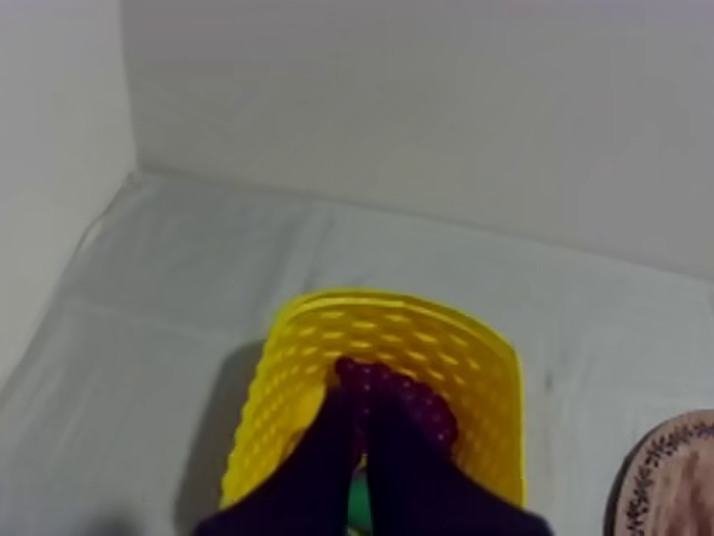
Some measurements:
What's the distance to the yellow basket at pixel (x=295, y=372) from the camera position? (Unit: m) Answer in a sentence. The yellow basket at pixel (x=295, y=372) lies at roughly 0.450 m from the camera.
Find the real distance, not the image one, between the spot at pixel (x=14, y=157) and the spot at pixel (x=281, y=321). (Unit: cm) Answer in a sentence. Measured point to point, the spot at pixel (x=14, y=157) and the spot at pixel (x=281, y=321) are 28.8 cm apart.
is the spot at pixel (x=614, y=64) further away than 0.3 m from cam Yes
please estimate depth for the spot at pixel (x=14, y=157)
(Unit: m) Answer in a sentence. The depth of the spot at pixel (x=14, y=157) is 0.421 m.
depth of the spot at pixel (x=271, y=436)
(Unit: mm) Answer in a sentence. Seen from the camera, the spot at pixel (x=271, y=436) lies at a depth of 409 mm.
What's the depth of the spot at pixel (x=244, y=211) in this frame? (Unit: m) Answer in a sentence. The estimated depth of the spot at pixel (x=244, y=211) from the camera is 0.643 m.
